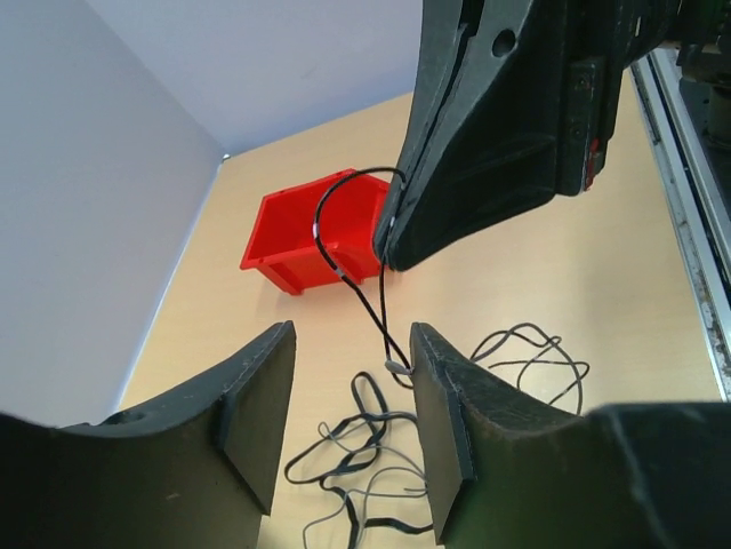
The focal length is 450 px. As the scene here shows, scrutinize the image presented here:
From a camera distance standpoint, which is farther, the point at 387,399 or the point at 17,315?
the point at 17,315

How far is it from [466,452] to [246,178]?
817 mm

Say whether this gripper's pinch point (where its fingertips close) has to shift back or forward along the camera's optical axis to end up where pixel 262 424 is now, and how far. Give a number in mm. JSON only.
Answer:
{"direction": "back", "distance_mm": 44}

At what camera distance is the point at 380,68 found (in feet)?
2.357

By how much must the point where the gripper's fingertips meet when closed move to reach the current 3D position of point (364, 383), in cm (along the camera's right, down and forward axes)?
(0.2, 9.0, 31.5)

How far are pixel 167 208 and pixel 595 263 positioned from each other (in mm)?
675

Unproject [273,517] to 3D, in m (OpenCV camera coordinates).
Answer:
(-0.092, 0.229, 0.431)

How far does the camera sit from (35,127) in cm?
60.0

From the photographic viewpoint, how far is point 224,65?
2.469ft

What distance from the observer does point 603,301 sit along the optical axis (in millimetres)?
395

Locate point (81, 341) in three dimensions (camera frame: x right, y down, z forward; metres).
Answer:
(-0.400, 0.084, 0.618)

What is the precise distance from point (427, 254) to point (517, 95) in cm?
6.5

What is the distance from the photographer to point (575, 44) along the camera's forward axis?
15.4 cm

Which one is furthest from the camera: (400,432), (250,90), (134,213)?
(250,90)

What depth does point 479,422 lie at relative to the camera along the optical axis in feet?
0.222

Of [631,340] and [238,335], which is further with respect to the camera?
[238,335]

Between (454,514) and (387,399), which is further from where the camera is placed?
(387,399)

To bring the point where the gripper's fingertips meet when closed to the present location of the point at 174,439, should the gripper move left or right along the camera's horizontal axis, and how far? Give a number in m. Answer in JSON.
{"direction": "left", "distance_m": 0.020}

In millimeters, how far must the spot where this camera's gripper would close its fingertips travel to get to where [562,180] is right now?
105

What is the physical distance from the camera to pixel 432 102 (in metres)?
0.156

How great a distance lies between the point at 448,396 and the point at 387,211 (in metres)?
0.085

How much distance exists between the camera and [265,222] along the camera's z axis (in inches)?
22.99

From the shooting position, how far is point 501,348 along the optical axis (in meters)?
0.416

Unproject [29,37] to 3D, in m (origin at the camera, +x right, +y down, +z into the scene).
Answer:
(-0.464, -0.333, 0.606)

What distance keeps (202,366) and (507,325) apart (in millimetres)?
402

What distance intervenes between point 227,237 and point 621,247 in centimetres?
57.5

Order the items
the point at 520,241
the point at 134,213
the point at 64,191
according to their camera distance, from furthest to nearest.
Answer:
1. the point at 134,213
2. the point at 64,191
3. the point at 520,241
